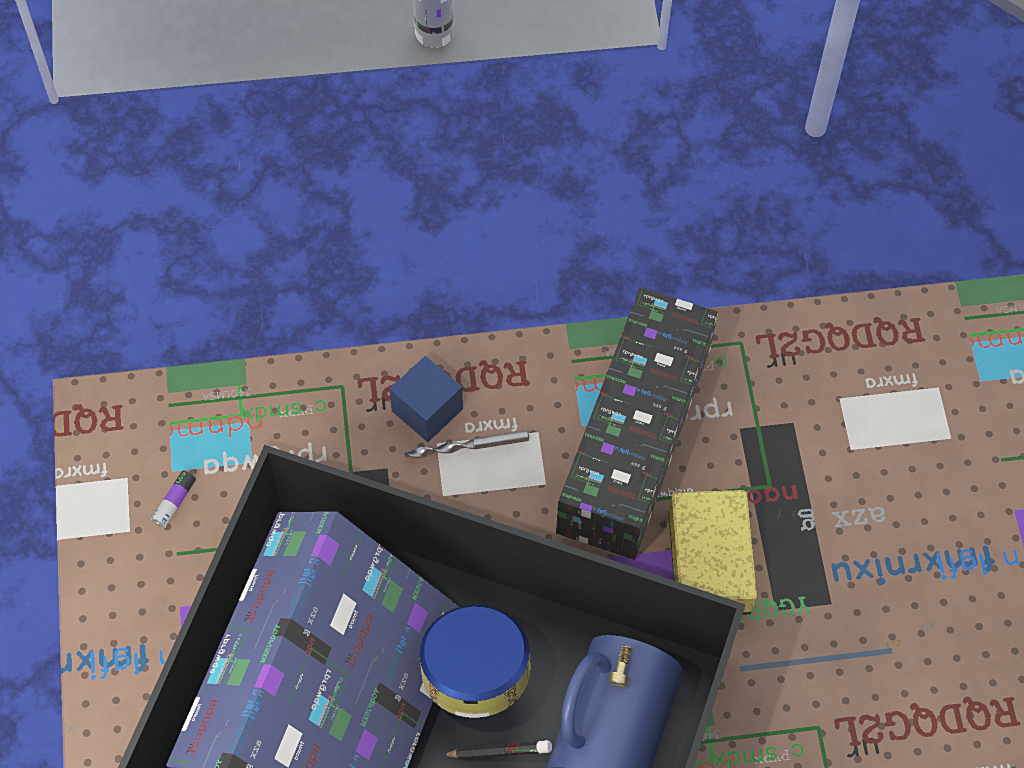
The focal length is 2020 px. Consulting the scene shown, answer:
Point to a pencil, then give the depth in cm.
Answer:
(501, 750), 158.7 cm

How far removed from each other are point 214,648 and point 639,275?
43.02 inches

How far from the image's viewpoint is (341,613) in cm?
152.8

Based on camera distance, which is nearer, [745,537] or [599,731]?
[599,731]

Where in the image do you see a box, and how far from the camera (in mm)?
(636, 423), 1678 mm

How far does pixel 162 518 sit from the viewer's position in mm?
1697

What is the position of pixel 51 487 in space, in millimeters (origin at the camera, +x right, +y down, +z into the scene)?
(-558, 125, 2450)

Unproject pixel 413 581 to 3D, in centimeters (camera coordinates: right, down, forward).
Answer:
(-7.7, 15.5, 158.5)

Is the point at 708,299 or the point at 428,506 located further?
the point at 708,299

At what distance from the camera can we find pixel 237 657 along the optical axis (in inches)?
59.23

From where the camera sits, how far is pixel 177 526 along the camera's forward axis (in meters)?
1.71

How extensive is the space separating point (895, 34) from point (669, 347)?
3.965 feet

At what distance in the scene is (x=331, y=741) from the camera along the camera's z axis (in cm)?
151.4

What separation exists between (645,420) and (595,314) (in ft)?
2.93

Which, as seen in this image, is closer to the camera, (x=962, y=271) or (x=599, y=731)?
(x=599, y=731)

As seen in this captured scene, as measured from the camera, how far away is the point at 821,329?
1.80 m

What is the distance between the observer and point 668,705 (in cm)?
158.4

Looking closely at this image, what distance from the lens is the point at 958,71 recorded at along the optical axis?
2.74 m

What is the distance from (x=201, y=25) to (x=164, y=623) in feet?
4.23
